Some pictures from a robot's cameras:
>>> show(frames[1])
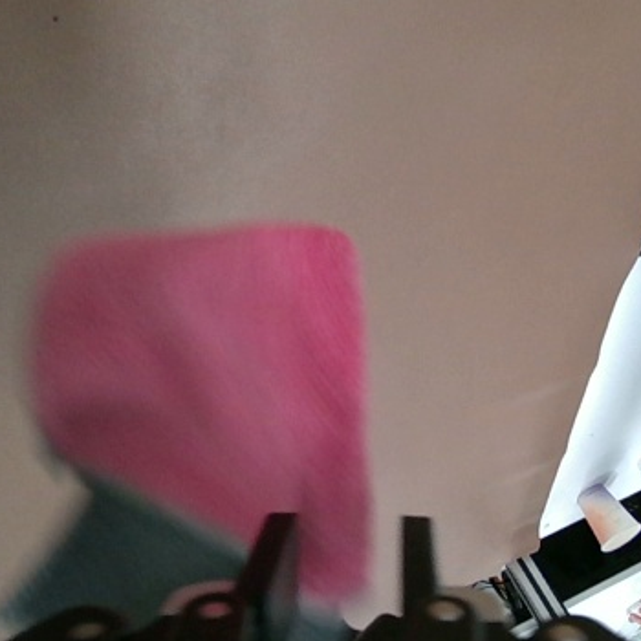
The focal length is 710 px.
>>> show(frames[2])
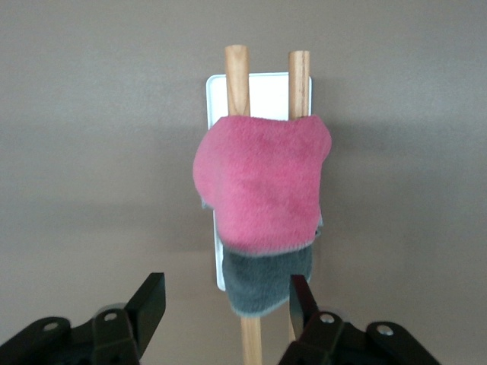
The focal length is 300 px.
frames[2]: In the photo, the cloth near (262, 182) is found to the right of the gripper.
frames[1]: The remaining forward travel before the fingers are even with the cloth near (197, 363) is 2.3 inches.
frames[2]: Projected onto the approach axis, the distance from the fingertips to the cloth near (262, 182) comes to 1.2 inches.
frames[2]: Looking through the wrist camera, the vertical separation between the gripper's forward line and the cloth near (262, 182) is 2.4 inches up.
